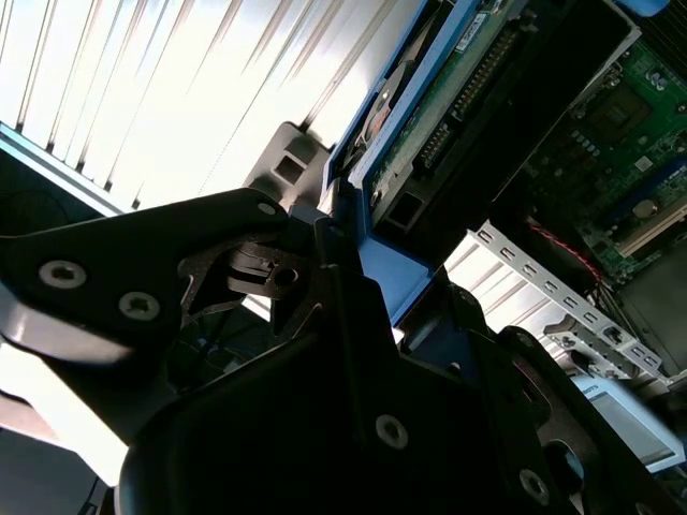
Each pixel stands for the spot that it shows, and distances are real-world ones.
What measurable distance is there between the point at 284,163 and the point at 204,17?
0.160 m

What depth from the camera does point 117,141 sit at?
1.637ft

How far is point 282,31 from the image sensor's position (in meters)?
0.410

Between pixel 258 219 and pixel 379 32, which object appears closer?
pixel 258 219

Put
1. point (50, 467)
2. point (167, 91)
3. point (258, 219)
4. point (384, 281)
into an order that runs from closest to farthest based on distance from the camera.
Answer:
point (258, 219) < point (384, 281) < point (167, 91) < point (50, 467)

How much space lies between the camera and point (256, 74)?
1.428ft

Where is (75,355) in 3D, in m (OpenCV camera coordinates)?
(-0.042, 0.016, 0.066)

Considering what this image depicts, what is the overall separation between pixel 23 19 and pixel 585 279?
0.594 meters

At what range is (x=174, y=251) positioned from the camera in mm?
83

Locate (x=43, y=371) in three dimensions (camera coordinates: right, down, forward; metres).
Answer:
(-0.047, 0.018, 0.066)

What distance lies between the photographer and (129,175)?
0.521m

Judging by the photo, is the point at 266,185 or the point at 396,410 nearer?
the point at 396,410

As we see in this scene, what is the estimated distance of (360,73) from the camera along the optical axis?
16.53 inches

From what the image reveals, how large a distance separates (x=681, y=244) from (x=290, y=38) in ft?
1.478

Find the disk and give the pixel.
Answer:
[424, 122]

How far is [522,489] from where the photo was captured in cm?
6.8

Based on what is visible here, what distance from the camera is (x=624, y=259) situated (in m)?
0.456

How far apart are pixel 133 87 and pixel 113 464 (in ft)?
1.618
